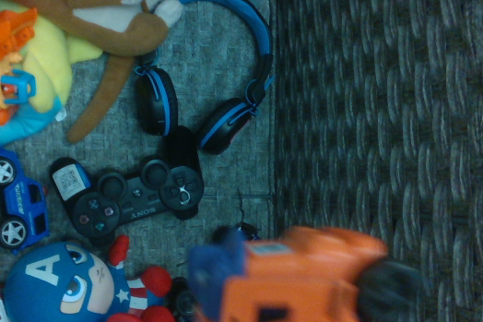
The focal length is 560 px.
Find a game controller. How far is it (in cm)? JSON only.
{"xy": [168, 184], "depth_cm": 26.0}
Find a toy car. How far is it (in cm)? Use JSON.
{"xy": [13, 221], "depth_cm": 23.9}
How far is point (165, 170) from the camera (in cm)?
25.9
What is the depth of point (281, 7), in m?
0.285
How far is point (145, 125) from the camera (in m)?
0.264
